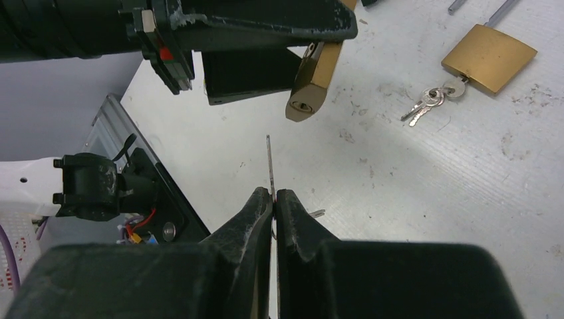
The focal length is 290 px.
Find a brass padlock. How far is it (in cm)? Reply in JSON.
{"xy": [490, 56], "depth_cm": 25.4}
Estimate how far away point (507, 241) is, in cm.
24.0
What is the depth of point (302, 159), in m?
0.36
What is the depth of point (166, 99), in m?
0.53
